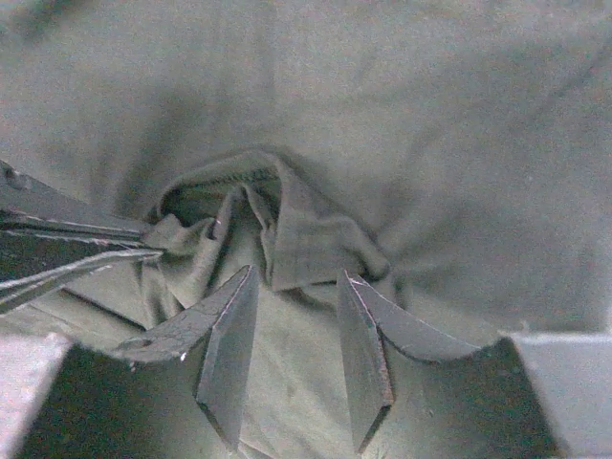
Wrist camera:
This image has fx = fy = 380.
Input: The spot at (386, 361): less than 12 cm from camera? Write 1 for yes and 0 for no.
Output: 1
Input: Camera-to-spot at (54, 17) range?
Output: 17.4 cm
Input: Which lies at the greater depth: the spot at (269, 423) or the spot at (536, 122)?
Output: the spot at (269, 423)
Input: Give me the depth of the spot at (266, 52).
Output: 15.8 cm
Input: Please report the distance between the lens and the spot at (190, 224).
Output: 19.5 cm
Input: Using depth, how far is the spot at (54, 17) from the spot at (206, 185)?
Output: 10.4 cm
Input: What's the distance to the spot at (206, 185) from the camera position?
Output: 18.7 cm
